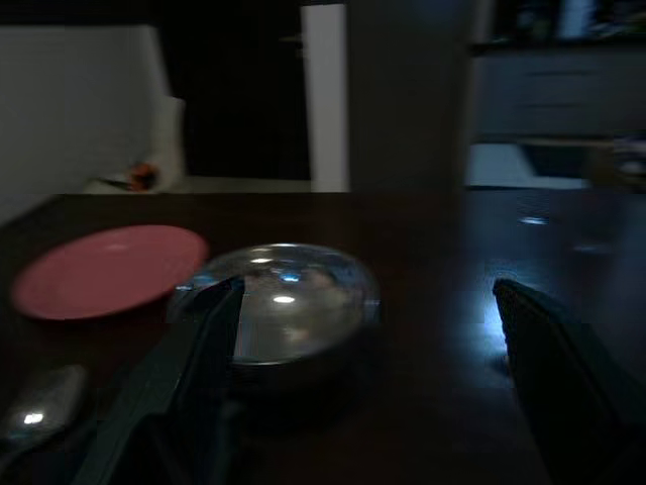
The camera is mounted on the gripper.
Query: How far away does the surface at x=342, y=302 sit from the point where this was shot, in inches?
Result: Roughly 13.5 inches
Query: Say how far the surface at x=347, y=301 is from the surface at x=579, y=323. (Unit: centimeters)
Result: Roughly 26.6 centimeters
